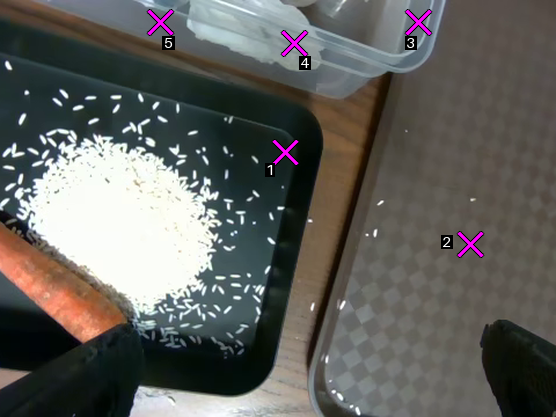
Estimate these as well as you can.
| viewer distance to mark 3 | 19.2 centimeters |
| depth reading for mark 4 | 20.2 centimeters |
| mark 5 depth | 23.3 centimeters |
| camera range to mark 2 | 29.5 centimeters |
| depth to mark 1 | 27.7 centimeters |
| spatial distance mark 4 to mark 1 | 8.8 centimeters |
